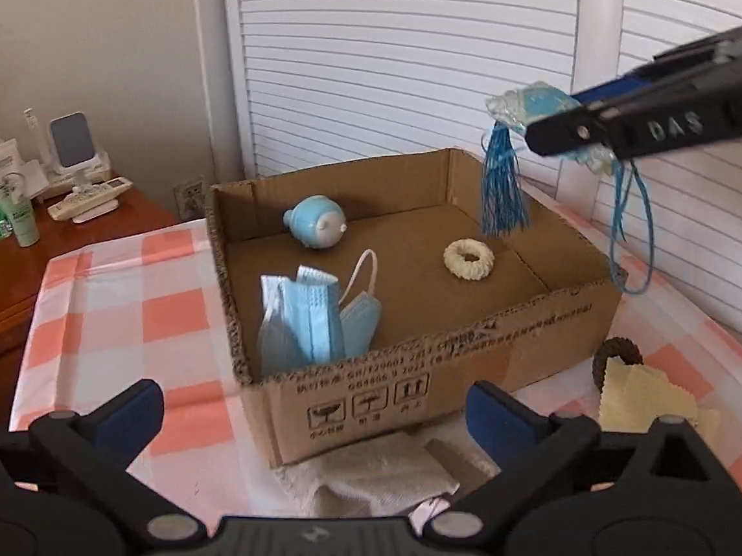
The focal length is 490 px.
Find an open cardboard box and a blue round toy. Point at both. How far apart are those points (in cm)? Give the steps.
Open cardboard box: pixel (450, 355), depth ≈ 25.2 cm
Blue round toy: pixel (317, 223), depth ≈ 40.8 cm
Gap across the image ≈ 11.1 cm
Depth gap = 40.8 − 25.2 = 15.6 cm
Total distance = √(gap across the image² + depth gap²) = √(11.1² + 15.6²) = 19.1 cm
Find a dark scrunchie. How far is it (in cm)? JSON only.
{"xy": [620, 353], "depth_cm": 28.7}
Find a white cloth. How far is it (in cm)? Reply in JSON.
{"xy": [372, 474], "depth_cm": 22.9}
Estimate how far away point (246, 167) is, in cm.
112.5
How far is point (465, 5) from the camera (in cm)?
54.2
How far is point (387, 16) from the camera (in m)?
0.646
